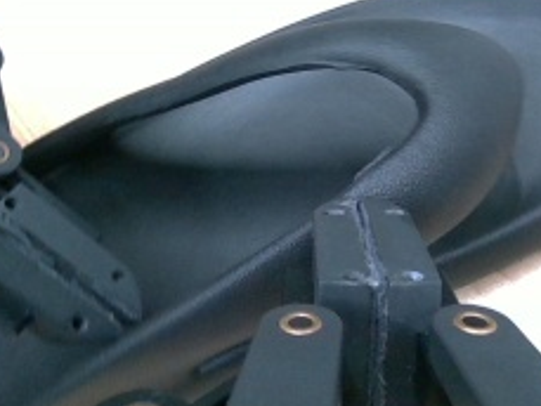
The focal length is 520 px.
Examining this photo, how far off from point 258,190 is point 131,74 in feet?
0.334

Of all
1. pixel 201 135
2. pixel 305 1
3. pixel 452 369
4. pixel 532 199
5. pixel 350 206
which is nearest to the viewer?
pixel 452 369

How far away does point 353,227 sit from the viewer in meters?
0.093

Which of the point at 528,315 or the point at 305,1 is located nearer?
the point at 528,315

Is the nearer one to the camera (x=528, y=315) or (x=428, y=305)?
(x=428, y=305)

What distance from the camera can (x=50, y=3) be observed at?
0.277m

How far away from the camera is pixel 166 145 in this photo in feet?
0.578

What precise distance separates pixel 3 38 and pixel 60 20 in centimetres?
3.2

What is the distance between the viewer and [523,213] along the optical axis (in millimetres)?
135

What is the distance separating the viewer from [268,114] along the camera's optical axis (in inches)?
6.83

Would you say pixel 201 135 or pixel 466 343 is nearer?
pixel 466 343

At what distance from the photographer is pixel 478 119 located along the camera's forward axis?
0.122 m

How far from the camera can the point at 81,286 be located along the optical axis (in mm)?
101

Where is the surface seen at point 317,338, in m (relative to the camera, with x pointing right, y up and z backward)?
(0.006, -0.018, -0.066)

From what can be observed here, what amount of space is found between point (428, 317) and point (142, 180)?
4.87 inches

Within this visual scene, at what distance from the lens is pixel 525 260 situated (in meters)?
0.144

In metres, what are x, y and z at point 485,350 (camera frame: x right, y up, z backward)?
(0.027, -0.018, -0.061)

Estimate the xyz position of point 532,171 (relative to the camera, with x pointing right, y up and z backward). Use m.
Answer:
(0.077, 0.009, -0.145)

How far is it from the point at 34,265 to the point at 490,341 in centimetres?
7.8

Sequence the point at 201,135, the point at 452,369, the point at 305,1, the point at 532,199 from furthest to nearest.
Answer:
the point at 305,1
the point at 201,135
the point at 532,199
the point at 452,369

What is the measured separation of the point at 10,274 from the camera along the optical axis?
0.309ft

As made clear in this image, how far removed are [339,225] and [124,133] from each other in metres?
0.109
